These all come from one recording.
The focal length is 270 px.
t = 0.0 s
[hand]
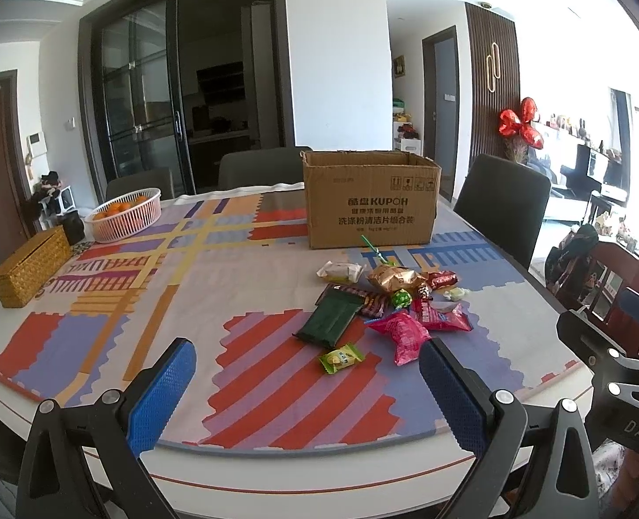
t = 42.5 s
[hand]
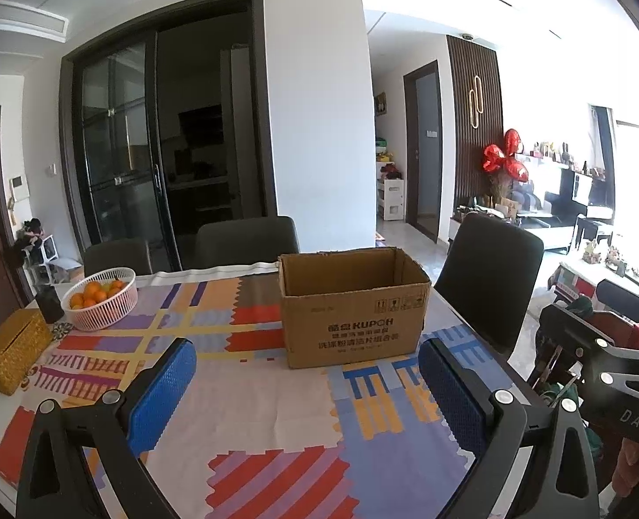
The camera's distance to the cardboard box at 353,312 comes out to 387 mm.
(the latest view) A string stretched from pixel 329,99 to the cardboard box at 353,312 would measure 1350 mm.
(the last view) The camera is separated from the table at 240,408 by 351 mm.
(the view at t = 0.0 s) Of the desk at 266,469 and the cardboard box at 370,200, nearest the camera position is the desk.
